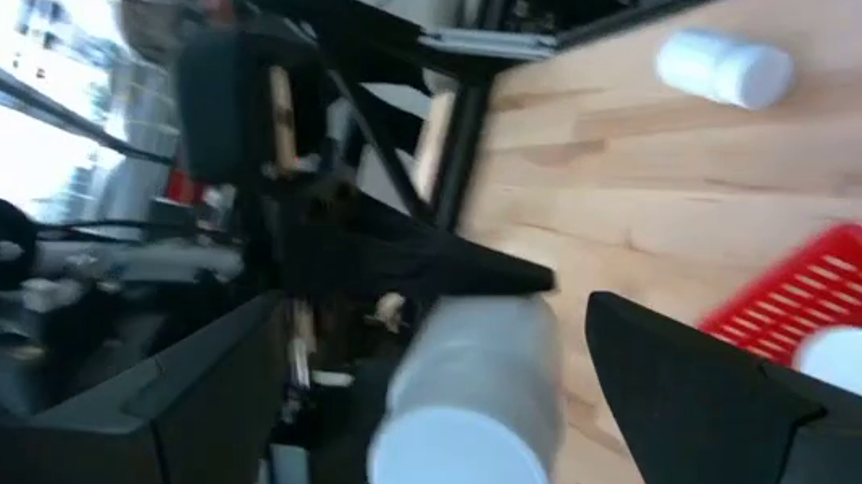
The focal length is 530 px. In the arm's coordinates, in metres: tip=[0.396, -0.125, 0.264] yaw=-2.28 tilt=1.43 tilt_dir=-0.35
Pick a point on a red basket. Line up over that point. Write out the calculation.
Red basket: at (833, 287)
Where the gripper would land: (508, 332)
Offset right in the image ≈ -0.014 m (measured in the arm's xy plane; from this camera angle, the point appears right of the landing spot)
Offset up in the image ≈ 0.090 m
Image right, in the arm's axes = (cos(yaw), sin(yaw)) = (cos(-2.28), sin(-2.28)) = (-0.651, -0.759)
Image up, in the arm's axes = (-sin(yaw), cos(yaw)) = (0.759, -0.651)
Move = offset right × image right + offset up × image up = -0.014 × (-0.651, -0.759) + 0.090 × (0.759, -0.651) = (0.077, -0.048) m
Target = tip + move = (0.396, -0.125) + (0.077, -0.048) = (0.473, -0.173) m
Distance to move = √(0.077² + (-0.048)²) = 0.091 m
Lined up to begin with (within 0.02 m)? 0.091 ≥ 0.02, so no
